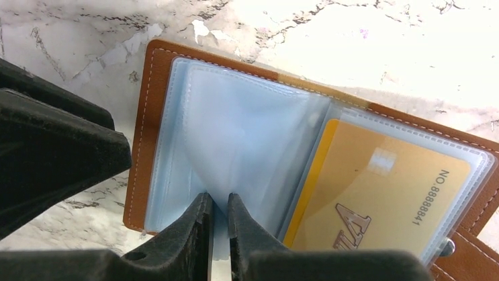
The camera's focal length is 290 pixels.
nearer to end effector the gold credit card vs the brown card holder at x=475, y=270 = gold credit card
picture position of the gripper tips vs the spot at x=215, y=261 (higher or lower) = higher
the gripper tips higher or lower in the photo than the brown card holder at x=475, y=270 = higher
